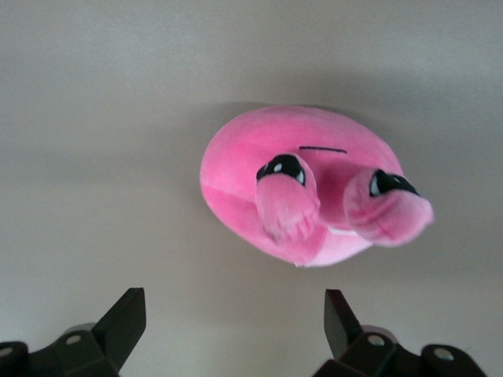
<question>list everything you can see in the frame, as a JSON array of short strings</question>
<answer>["pink plush toy", "left black gripper finger", "right black gripper finger", "plain pale surface"]</answer>
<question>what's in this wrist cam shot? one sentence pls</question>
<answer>A pink plush toy with black-and-white eyes lies on a plain pale surface, with two dark gripper fingers at the bottom of the frame.</answer>
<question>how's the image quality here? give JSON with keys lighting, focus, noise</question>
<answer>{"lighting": "soft and a bit dim, with faint shadows", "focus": "slightly soft but clear enough to make out details", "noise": "some mild grain"}</answer>
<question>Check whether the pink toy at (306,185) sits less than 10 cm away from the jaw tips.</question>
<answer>yes</answer>
